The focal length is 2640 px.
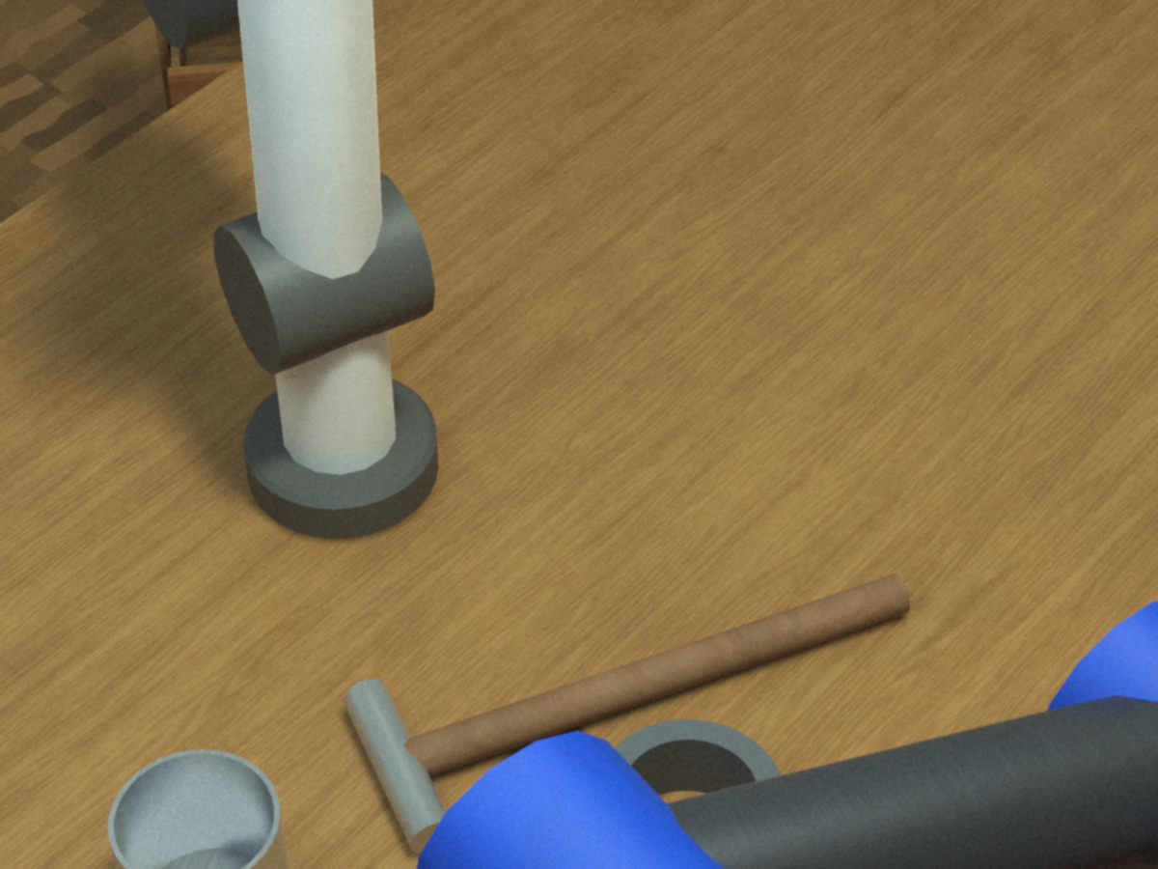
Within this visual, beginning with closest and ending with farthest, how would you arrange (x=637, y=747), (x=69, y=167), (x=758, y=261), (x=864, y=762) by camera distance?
(x=864, y=762), (x=637, y=747), (x=758, y=261), (x=69, y=167)

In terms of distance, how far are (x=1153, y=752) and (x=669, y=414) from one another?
809 millimetres

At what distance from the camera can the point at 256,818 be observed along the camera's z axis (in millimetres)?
1436

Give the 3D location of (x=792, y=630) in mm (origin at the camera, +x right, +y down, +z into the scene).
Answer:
(126, 115, 1554)

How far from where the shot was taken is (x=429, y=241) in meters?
1.82

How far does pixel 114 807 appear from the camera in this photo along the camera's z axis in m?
1.39

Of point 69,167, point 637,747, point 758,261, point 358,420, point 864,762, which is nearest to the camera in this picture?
point 864,762

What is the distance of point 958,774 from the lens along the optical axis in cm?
89.2

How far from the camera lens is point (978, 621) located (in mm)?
1588

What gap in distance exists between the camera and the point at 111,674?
5.125ft

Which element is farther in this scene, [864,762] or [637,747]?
[637,747]

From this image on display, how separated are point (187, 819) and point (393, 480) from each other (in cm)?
27.1

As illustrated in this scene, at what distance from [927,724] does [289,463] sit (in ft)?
1.38

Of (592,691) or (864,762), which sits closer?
(864,762)

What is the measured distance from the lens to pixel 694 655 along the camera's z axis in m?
1.54

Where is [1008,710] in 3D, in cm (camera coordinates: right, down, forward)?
(25.1, 16.1, 154.1)

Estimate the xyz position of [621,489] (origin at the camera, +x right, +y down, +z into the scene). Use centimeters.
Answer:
(2.7, 3.4, 166.4)

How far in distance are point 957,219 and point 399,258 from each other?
48.7 cm

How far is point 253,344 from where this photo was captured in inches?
61.30

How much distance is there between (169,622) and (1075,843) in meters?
0.80

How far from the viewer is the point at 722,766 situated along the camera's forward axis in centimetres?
147.6

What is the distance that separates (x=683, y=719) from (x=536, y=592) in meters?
0.17

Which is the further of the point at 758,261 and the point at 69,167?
the point at 69,167
